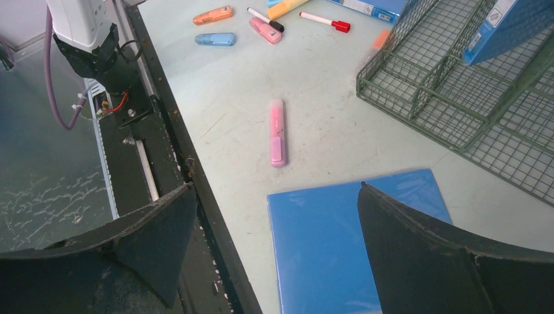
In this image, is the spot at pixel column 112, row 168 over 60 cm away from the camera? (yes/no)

no

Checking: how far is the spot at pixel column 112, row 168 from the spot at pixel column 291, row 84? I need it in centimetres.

34.0 cm

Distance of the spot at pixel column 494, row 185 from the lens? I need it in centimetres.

36.1 cm

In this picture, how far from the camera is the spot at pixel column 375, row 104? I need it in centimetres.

43.7 cm

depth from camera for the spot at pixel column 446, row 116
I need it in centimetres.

40.9 cm

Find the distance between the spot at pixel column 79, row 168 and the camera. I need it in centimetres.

49.9 cm

